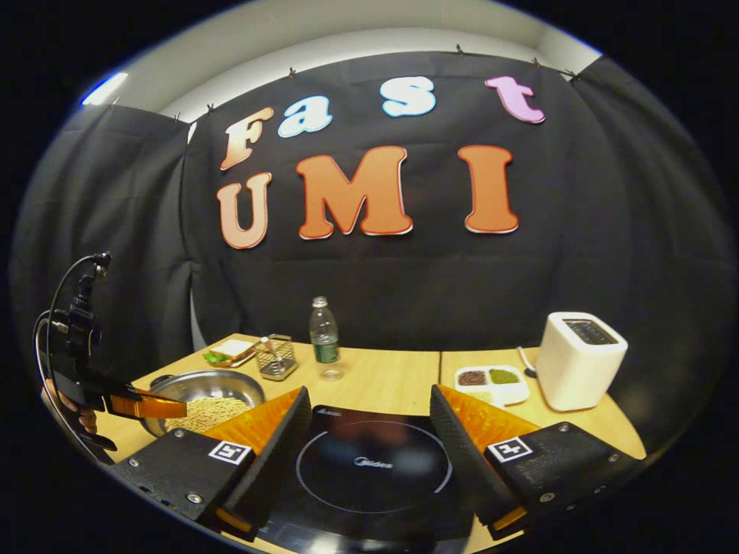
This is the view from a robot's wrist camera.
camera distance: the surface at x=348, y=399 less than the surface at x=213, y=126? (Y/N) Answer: Y
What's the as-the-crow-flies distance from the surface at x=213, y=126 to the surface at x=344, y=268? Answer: 938 mm
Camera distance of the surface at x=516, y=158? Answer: 497 mm
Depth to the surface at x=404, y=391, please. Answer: 480 mm
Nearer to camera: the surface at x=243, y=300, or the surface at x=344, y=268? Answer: the surface at x=344, y=268
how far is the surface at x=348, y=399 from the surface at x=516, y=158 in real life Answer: 783 mm
